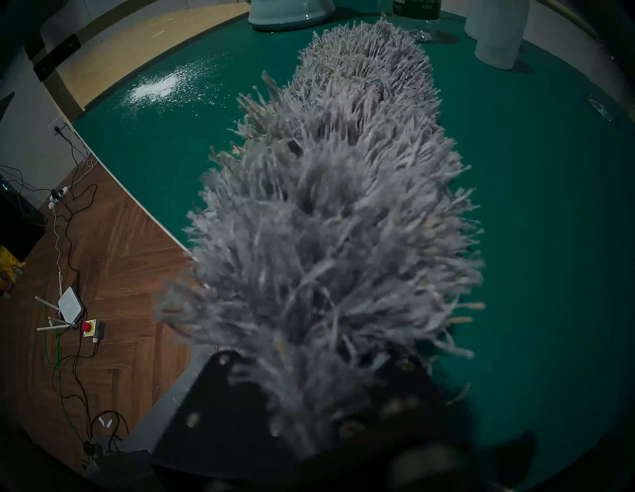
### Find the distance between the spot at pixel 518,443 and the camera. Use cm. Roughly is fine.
8 centimetres or so.

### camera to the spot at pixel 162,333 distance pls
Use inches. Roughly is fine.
The camera is 35 inches from the spot at pixel 162,333.

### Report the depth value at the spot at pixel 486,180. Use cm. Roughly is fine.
The camera is 15 centimetres from the spot at pixel 486,180.

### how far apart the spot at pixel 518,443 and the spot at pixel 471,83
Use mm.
The distance is about 295 millimetres.

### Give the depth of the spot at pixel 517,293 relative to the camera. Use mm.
I'd say 113 millimetres.

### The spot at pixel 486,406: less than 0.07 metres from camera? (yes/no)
No

